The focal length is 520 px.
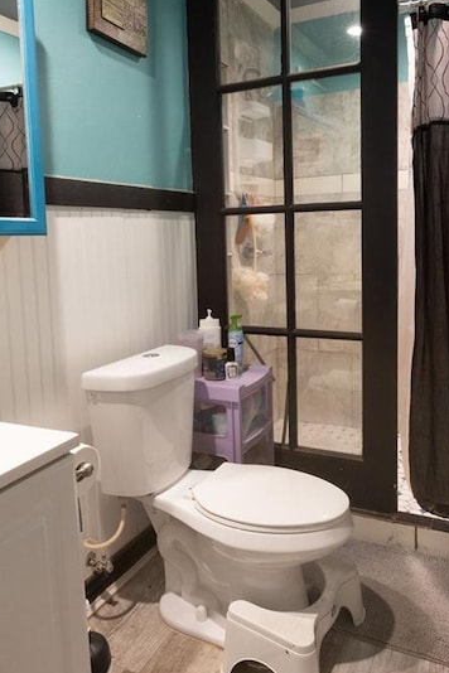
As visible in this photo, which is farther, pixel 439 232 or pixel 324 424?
pixel 324 424

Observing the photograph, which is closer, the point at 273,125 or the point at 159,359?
the point at 159,359

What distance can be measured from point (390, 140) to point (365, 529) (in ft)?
4.72

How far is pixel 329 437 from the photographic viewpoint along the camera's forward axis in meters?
2.11

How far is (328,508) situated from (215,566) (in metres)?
0.40

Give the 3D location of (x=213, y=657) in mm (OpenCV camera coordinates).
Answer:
(-26, 884, 1553)

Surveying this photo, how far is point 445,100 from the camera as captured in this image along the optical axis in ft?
5.56

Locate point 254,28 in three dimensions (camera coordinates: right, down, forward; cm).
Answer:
(12, -123, 197)

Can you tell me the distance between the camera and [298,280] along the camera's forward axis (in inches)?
80.0

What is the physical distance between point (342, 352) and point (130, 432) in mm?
883

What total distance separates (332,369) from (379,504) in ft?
1.74

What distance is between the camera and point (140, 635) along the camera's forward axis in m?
1.64

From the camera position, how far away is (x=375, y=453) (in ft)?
6.51

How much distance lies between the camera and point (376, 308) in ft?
6.17

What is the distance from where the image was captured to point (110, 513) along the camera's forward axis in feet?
5.99

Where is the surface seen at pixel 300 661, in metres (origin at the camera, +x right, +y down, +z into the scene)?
(0.19, 0.78, 1.34)

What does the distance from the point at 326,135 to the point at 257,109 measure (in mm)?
304

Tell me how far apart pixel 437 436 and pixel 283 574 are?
77cm

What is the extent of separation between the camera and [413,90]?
1.75 metres

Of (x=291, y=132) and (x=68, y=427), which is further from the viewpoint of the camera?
(x=291, y=132)

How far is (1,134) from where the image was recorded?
1230 mm
